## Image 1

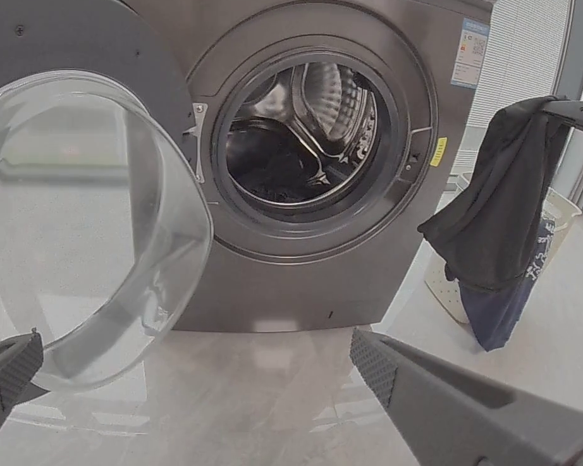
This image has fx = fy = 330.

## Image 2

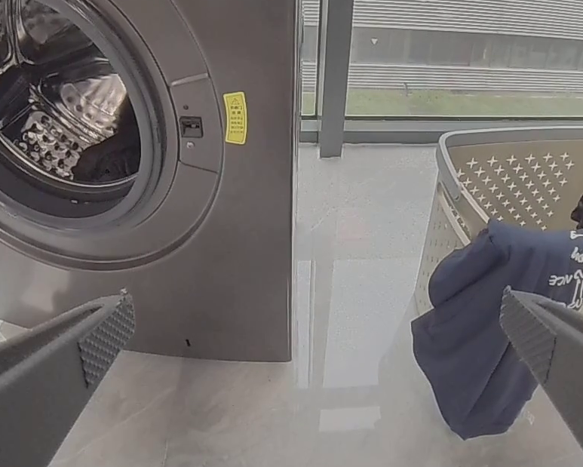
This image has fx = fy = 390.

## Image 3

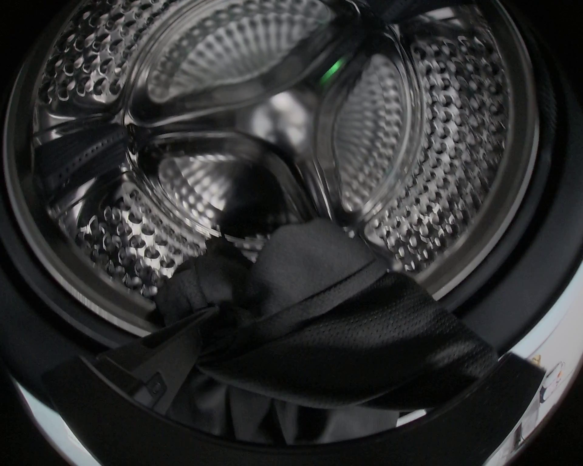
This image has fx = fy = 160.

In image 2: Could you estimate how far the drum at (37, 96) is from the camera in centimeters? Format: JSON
{"result_cm": 66.1}
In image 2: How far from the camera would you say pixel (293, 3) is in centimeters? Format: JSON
{"result_cm": 27.7}
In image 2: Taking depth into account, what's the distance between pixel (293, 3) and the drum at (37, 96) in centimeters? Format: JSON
{"result_cm": 63.8}
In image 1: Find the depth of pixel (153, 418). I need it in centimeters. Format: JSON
{"result_cm": 56.1}
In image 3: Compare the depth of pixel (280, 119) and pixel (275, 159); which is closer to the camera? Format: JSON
{"result": "pixel (280, 119)"}
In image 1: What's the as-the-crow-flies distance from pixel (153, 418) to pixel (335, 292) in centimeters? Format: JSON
{"result_cm": 44.9}
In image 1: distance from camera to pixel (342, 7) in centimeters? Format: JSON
{"result_cm": 40.4}
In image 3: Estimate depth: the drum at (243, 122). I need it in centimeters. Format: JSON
{"result_cm": 18.6}
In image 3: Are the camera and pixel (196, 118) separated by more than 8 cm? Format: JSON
{"result": true}
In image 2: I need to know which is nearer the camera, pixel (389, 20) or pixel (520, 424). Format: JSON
{"result": "pixel (520, 424)"}
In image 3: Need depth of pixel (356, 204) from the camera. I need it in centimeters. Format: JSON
{"result_cm": 28.8}
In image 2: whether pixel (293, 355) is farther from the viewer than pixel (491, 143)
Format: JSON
{"result": true}
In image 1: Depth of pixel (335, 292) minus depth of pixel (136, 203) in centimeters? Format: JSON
{"result_cm": 41.4}
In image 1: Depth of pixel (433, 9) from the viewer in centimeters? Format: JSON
{"result_cm": 43.3}
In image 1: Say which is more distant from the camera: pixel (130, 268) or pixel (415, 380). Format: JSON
{"result": "pixel (130, 268)"}
